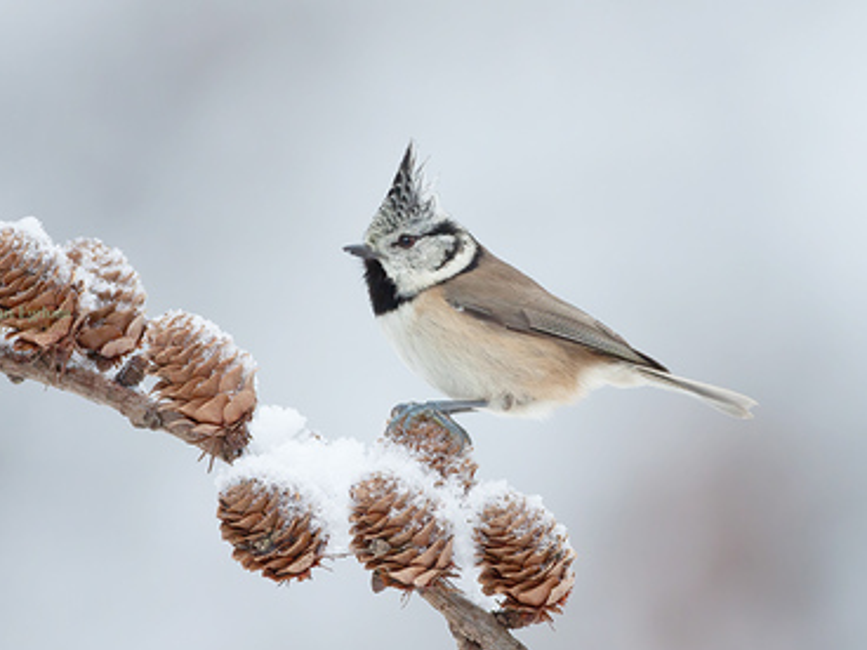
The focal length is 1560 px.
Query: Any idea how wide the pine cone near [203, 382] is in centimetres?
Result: 2.4 centimeters, roughly.
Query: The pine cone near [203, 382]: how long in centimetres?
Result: It measures roughly 3.9 centimeters.
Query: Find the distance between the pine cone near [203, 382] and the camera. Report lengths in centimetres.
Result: Estimated at 38.6 centimeters.
